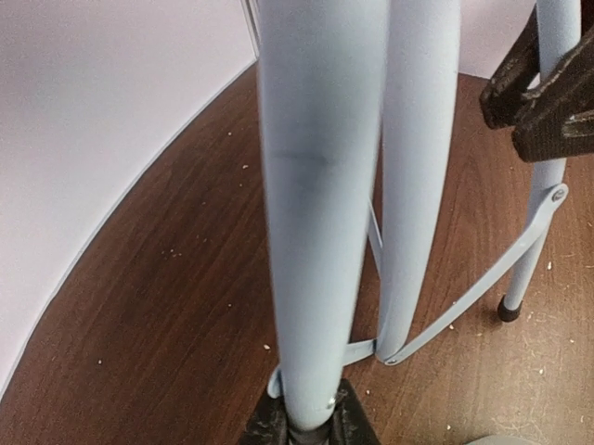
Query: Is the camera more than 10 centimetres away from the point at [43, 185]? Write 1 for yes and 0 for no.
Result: 1
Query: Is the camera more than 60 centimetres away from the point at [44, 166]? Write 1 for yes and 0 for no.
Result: 0
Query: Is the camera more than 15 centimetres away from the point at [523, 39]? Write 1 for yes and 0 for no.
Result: 0
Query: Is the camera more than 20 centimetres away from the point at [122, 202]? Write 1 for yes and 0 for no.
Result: 1
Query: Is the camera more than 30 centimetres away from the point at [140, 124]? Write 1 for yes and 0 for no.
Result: 1
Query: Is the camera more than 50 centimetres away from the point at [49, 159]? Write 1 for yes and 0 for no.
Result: 0
